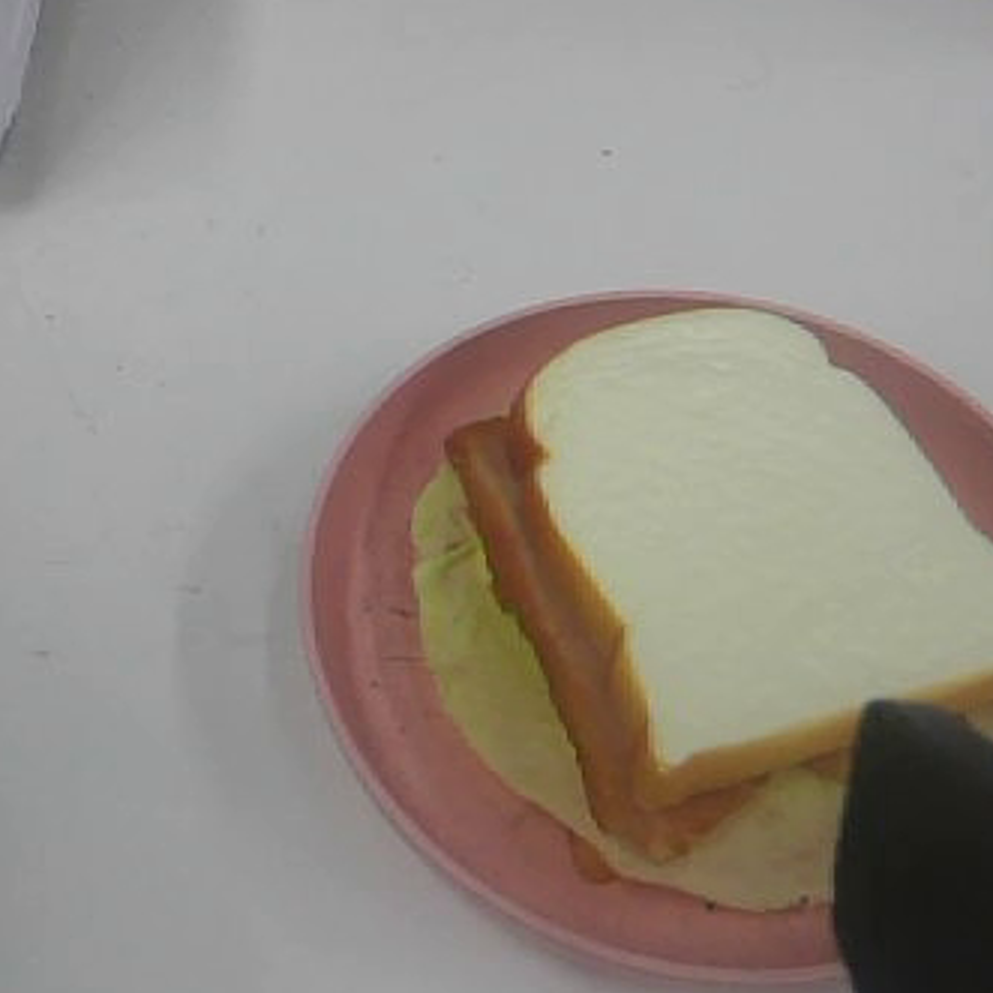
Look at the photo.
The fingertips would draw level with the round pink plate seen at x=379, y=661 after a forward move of 9.8 inches.
